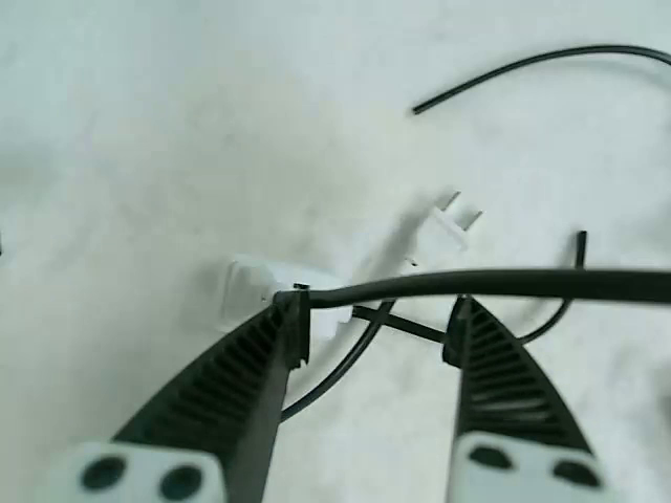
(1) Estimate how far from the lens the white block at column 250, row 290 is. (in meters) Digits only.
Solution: 0.204
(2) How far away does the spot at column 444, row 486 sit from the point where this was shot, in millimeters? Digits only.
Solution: 193
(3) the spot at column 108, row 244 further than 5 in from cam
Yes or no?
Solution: Yes.
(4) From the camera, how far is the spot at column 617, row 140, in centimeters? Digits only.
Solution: 20.3
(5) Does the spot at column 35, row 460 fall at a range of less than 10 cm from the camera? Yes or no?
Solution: No.
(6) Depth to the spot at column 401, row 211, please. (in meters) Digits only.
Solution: 0.204
